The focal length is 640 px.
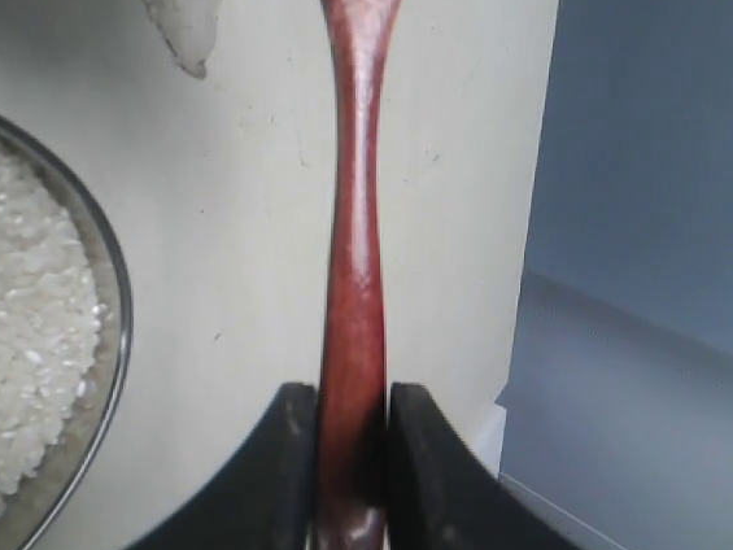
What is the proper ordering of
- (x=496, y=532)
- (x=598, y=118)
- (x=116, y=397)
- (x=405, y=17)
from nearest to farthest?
1. (x=496, y=532)
2. (x=116, y=397)
3. (x=405, y=17)
4. (x=598, y=118)

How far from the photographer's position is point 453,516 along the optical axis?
76 mm

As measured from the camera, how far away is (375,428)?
109 millimetres

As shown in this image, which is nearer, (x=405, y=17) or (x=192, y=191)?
(x=192, y=191)

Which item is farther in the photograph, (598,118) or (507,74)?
(598,118)

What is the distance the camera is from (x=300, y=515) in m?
0.090

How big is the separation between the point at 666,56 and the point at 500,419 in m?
0.466

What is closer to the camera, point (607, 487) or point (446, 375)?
point (446, 375)

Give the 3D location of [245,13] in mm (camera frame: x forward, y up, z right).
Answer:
(246, 101, -47)

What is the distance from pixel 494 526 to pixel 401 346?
1.387ft

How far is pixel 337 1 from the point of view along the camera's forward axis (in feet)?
0.372

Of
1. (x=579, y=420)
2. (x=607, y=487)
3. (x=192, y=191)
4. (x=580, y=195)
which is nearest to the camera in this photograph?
(x=192, y=191)

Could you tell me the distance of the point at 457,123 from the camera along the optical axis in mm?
432

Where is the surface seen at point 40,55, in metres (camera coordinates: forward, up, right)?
(0.188, 0.065, -0.096)

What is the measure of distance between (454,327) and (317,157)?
301 millimetres

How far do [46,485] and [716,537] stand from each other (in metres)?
1.377

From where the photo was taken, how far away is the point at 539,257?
1063mm

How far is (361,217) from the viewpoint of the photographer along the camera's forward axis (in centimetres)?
11.3

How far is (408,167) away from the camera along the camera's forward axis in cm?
39.9

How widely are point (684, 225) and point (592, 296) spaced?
22.3 centimetres

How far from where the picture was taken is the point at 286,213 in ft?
1.029

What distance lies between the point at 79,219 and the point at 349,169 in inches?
2.88

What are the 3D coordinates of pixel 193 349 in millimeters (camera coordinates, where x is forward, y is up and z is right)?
(295, -34, -80)
